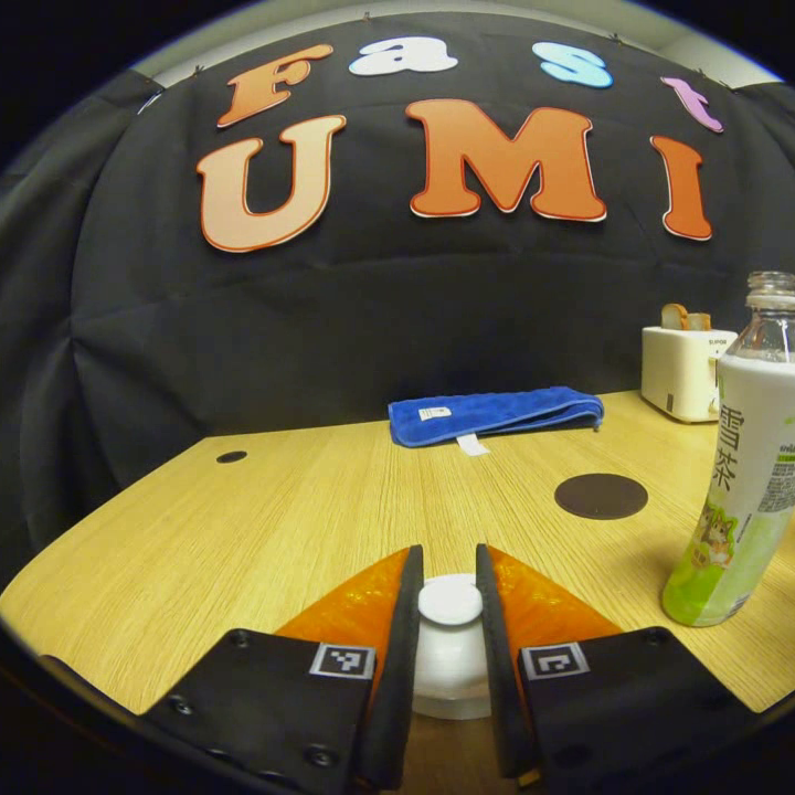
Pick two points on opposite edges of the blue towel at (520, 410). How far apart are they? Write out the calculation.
Real span ≈ 34.2 cm
Endpoints: (390, 426), (599, 401)
Span in pixels = √((599 - 390)² + (426 - 401)²) = 210 px
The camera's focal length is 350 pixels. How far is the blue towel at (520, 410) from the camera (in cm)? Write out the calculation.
Distance from the camera = focal length × real span / span in pixels = 350 × 34.2 / 210 = 57.0 cm
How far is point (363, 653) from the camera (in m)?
0.064
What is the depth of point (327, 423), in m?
0.648
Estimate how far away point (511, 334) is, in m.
0.589
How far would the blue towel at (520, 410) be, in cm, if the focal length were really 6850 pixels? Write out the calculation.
Distance from the camera = focal length × real span / span in pixels = 6850 × 34.2 / 210 = 1115.6 cm
